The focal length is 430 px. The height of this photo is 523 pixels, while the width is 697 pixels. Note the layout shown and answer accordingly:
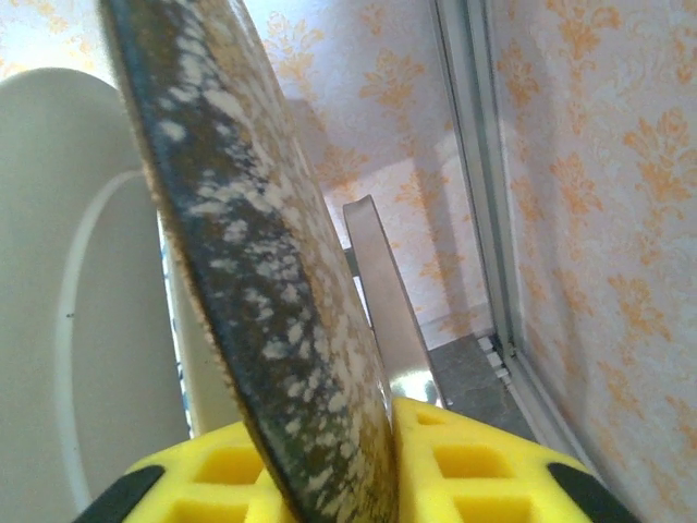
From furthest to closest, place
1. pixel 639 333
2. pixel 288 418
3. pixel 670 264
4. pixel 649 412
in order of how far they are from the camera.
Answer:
pixel 649 412 → pixel 639 333 → pixel 670 264 → pixel 288 418

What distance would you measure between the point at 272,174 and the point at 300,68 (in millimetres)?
328

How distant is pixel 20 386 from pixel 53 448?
0.85 inches

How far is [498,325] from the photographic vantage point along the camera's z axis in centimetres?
60.3

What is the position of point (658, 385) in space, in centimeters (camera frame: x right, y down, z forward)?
(22.5, 9.4, 31.1)

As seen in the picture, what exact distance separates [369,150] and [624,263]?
0.236m

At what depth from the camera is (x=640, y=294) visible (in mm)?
285

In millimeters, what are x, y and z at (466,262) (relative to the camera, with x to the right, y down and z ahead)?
(145, 5, 542)

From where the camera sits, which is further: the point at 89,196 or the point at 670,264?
the point at 670,264

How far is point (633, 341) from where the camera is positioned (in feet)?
1.049

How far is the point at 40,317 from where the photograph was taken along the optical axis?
0.396 feet

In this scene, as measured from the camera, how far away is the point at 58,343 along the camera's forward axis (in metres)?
0.126

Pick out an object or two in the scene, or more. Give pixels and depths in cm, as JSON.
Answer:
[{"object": "orange-patterned wall", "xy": [588, 218], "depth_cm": 30.9}]

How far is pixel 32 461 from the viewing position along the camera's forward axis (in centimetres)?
11.0

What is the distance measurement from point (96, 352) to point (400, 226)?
1.227 ft

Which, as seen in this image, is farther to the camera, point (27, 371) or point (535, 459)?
point (27, 371)

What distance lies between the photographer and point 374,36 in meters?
0.345

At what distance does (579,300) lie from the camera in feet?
1.252
